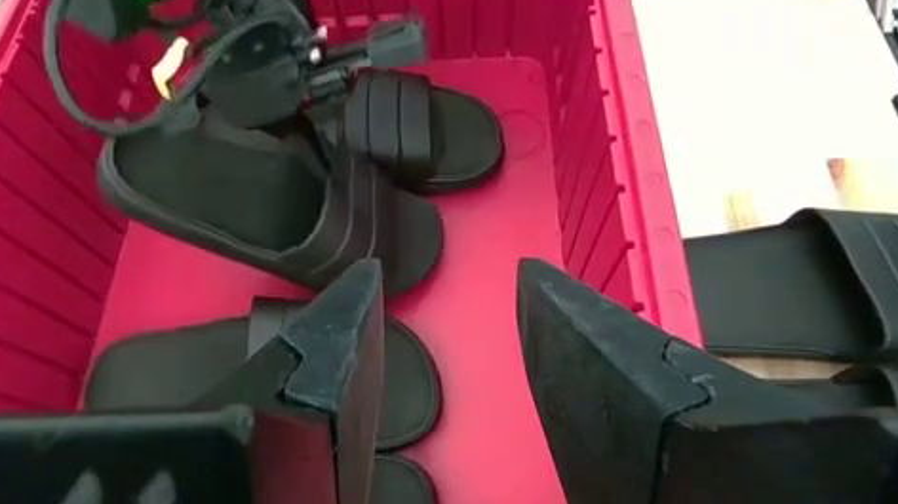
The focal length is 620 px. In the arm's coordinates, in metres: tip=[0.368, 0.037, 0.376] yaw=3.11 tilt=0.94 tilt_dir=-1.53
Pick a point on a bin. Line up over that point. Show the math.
Bin: pixel (14, 276)
Going straight down, the gripper lands at: (464, 502)
Gap right in the image ≈ -0.297 m
Gap up in the image ≈ 0.129 m
Image right, in the arm's axes = (cos(yaw), sin(yaw)) = (cos(3.11), sin(3.11)) = (-1.000, 0.032)
Image up, in the arm's axes = (-sin(yaw), cos(yaw)) = (-0.032, -1.000)
Move = gap right · image right + gap up · image up = -0.297 · (-1.000, 0.032) + 0.129 · (-0.032, -1.000) = (0.293, -0.139) m
Target = tip + move = (0.368, 0.037) + (0.293, -0.139) = (0.661, -0.102) m
Length of the move = √(0.293² + (-0.139)²) = 0.324 m
Lined up to begin with (within 0.02 m)? 0.324 ≥ 0.02, so no
